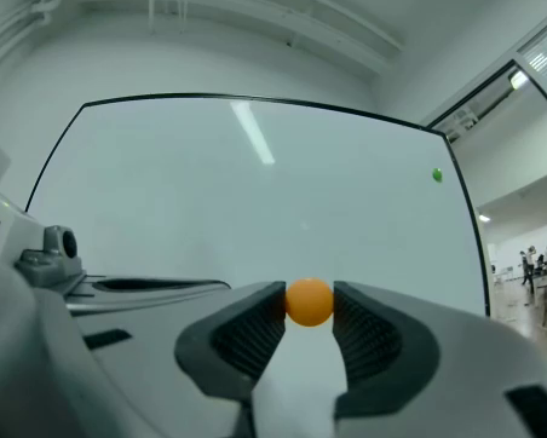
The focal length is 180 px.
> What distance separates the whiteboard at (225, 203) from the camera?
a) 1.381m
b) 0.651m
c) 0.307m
c
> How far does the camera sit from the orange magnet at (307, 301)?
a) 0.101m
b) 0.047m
a
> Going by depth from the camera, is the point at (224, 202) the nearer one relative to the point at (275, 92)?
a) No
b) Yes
b
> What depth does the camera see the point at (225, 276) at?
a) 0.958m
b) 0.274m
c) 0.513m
b
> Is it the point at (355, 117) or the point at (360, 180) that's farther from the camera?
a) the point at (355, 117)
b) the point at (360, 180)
a
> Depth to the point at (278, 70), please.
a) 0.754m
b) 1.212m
b
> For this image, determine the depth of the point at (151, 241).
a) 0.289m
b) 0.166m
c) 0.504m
a
